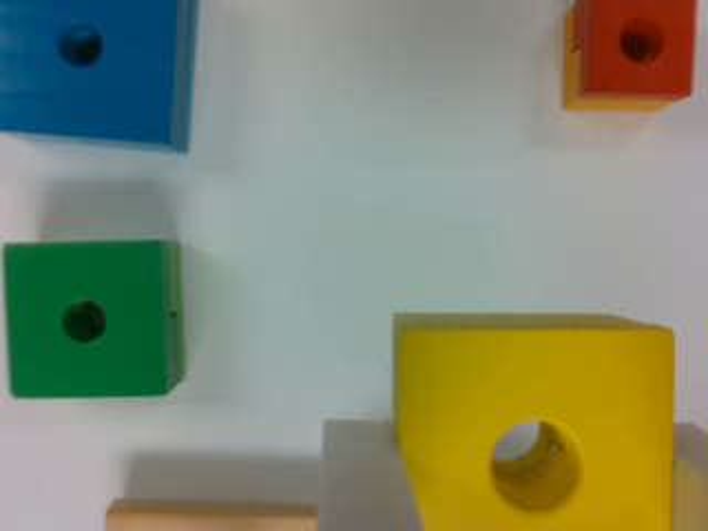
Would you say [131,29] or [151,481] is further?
[151,481]

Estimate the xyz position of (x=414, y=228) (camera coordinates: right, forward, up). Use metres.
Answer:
(0.025, 0.288, 0.015)

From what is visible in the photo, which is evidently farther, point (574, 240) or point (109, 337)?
point (574, 240)

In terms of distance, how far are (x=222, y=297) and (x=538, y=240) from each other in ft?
0.448

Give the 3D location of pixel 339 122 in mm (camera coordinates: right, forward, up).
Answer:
(-7, 285, 59)

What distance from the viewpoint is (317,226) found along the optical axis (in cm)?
28.7

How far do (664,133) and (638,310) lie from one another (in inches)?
2.96

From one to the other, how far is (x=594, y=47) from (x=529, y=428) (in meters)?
0.156

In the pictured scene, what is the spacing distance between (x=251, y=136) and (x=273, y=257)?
5.2 centimetres

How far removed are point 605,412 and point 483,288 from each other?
0.576 feet

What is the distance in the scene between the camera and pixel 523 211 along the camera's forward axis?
288 millimetres

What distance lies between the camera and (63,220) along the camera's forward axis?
0.286 m

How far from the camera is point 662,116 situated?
0.286 metres

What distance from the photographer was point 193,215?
28.7 centimetres

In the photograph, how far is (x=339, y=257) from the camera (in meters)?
0.288

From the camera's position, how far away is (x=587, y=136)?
28.6 centimetres

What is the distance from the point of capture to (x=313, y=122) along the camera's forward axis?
285mm

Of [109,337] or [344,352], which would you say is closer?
[109,337]

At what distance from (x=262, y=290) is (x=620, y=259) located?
15.3cm

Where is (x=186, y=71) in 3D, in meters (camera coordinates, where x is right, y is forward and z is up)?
(-0.068, 0.273, 0.077)

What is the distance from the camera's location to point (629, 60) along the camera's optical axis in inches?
10.10
